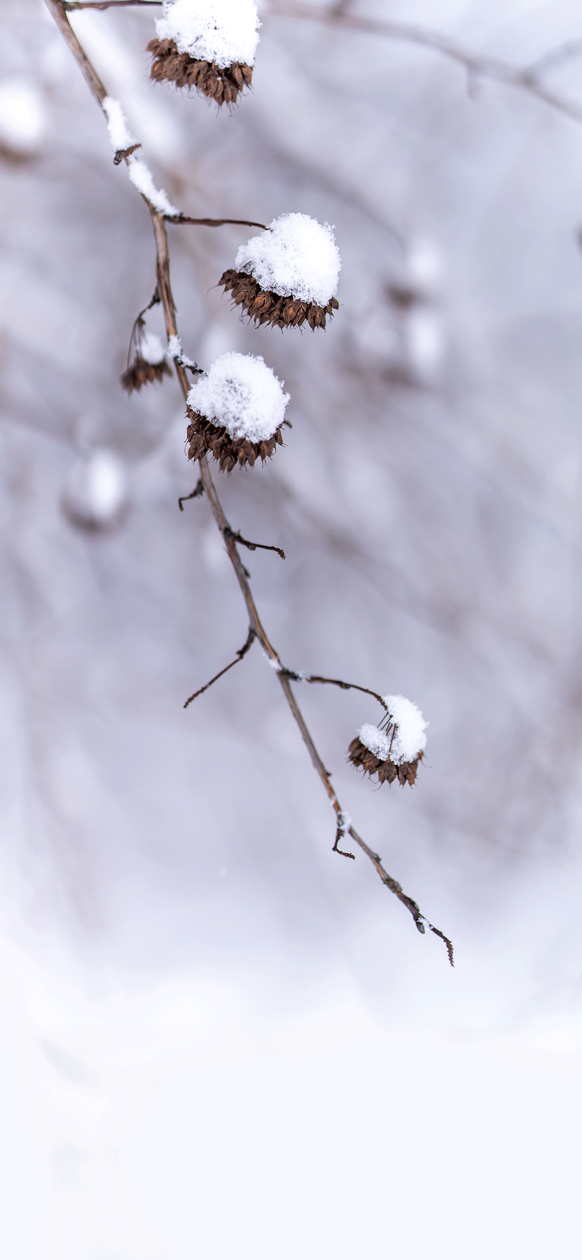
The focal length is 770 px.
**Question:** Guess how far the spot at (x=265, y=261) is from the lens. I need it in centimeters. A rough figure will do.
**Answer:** approximately 19 cm

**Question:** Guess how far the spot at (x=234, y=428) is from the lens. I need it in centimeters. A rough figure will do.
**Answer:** approximately 19 cm

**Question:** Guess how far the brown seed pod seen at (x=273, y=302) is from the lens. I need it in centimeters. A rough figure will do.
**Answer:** approximately 19 cm

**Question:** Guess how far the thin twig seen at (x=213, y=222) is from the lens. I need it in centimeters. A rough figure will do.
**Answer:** approximately 19 cm

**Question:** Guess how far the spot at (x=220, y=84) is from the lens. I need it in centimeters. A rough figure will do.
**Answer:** approximately 19 cm

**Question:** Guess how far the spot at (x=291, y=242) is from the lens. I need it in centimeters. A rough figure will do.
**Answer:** approximately 19 cm

